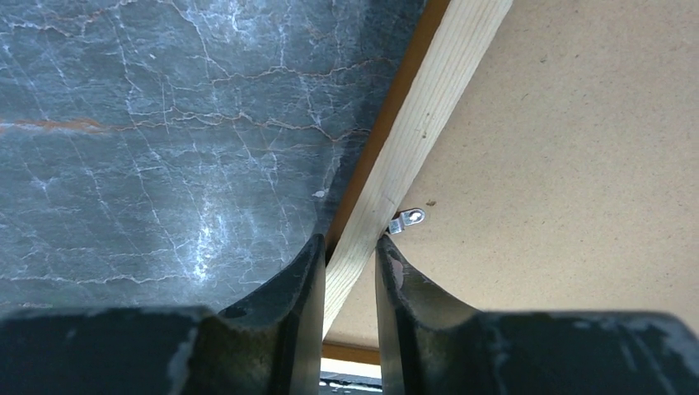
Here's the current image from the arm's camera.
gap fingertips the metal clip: 1 inch
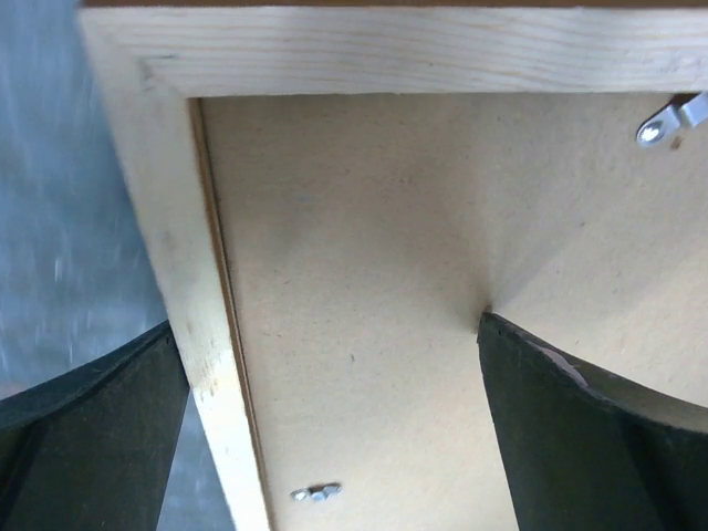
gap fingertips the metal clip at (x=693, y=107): 4 inches
